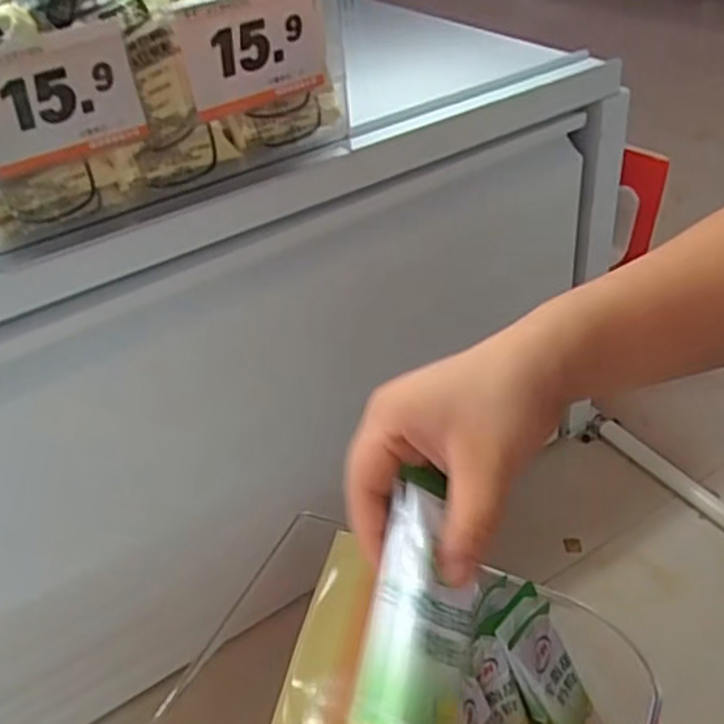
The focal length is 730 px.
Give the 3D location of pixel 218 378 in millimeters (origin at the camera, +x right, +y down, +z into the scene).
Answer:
(-99, 12, 504)

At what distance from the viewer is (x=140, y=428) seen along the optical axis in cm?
50.2

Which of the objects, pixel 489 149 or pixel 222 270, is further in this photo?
pixel 489 149

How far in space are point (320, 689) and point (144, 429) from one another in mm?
210

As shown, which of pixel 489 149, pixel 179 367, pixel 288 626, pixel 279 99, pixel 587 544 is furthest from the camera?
pixel 587 544

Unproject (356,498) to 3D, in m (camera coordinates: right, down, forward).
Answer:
(-0.002, 0.056, 0.296)

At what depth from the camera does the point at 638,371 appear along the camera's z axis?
0.326 m

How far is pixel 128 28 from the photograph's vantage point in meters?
0.381

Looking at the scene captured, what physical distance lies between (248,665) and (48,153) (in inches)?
16.20

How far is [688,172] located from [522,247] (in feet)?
2.866

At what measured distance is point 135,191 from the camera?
1.379 ft

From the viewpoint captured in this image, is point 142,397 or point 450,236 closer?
point 142,397

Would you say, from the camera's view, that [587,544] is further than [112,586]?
Yes

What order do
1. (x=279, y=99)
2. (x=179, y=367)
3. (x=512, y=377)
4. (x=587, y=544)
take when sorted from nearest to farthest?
(x=512, y=377) → (x=279, y=99) → (x=179, y=367) → (x=587, y=544)

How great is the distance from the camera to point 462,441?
0.924 feet

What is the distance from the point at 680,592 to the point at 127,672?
18.49 inches

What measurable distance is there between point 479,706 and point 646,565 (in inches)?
10.40

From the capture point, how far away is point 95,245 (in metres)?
0.422

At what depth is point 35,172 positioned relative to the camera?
1.275 feet

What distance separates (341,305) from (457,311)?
0.110m

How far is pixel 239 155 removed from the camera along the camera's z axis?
0.443 metres

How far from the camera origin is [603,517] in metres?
0.699

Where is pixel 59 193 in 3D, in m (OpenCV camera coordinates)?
(-0.163, -0.091, 0.400)
